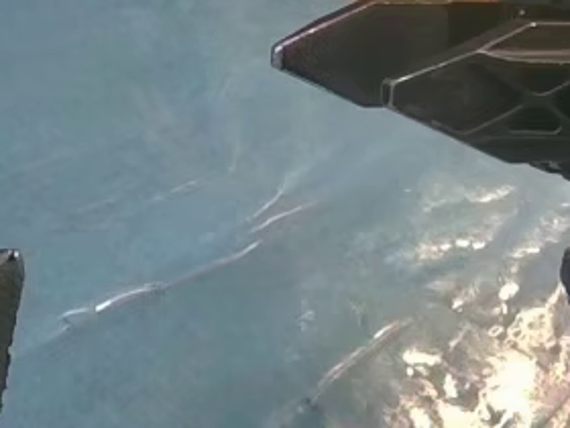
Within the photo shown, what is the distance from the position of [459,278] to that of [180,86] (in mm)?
154

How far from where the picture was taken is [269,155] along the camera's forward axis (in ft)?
1.141

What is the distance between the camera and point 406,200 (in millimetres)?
354

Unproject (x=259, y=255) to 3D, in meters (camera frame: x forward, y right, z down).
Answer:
(0.288, -0.010, 0.015)

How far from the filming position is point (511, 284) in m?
0.328

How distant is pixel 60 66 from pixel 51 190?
0.095m

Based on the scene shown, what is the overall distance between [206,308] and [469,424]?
8.9 cm

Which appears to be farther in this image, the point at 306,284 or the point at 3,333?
the point at 306,284

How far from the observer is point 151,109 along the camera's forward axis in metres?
0.347

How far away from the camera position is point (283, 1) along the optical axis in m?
0.504

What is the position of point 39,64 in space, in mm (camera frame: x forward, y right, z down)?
(347, -110, -67)

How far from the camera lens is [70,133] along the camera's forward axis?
0.311 m

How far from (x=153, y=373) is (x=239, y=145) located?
0.469 feet

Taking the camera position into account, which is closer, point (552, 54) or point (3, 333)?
point (3, 333)

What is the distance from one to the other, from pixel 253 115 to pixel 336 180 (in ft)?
0.173

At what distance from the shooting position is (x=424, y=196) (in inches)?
14.28

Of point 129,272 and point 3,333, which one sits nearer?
point 3,333

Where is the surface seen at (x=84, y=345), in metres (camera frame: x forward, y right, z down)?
(0.225, -0.058, 0.038)

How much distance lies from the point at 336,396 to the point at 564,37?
0.400ft

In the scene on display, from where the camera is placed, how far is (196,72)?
389mm

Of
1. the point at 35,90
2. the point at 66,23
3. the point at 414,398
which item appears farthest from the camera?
the point at 66,23

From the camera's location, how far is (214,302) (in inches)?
10.19

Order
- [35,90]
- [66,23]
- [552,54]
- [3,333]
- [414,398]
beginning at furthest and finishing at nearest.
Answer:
[66,23], [35,90], [414,398], [552,54], [3,333]
